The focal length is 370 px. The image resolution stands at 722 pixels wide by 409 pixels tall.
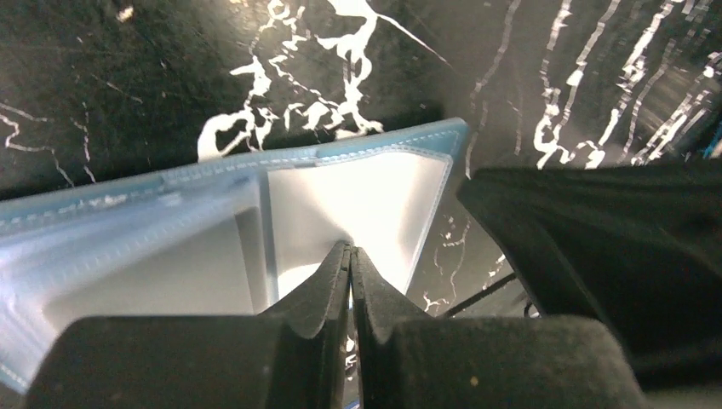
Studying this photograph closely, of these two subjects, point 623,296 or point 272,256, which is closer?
point 623,296

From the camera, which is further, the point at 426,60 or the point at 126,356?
the point at 426,60

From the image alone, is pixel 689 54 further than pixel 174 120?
Yes

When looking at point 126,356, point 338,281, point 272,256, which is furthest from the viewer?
point 272,256

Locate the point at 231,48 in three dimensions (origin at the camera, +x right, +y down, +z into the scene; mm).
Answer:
(-29, -37, 85)

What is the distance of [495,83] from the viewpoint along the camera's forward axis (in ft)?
0.45

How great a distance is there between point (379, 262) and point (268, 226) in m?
0.07

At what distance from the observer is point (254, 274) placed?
132 mm

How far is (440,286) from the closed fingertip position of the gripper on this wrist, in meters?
0.12

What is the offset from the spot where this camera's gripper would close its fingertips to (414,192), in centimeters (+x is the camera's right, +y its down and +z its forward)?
(2.7, -2.4, 0.3)

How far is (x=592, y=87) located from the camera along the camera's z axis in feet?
0.56

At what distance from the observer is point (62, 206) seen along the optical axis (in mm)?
88

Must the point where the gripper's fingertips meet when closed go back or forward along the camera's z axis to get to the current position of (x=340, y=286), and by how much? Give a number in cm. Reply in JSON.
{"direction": "back", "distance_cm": 4.5}

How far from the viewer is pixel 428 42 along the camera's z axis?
4.33 inches

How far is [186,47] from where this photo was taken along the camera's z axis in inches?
3.15

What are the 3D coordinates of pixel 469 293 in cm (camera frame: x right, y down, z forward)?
(8.7, 6.5, 27.8)

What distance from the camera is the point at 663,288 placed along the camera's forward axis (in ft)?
0.32

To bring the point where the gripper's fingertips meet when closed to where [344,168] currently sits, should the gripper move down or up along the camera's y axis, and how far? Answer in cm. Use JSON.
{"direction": "up", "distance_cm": 3.1}

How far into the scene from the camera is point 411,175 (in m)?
0.14

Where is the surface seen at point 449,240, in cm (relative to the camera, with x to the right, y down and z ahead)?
(5.3, 1.8, 20.4)

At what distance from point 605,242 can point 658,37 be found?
0.13 meters

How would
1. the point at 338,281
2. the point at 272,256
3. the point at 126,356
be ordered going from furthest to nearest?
the point at 272,256, the point at 338,281, the point at 126,356

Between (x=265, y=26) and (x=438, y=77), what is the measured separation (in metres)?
0.06

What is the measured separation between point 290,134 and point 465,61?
0.208ft

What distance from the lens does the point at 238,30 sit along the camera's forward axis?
0.272ft

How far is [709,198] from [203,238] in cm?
13.3

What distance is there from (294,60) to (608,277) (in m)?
0.11
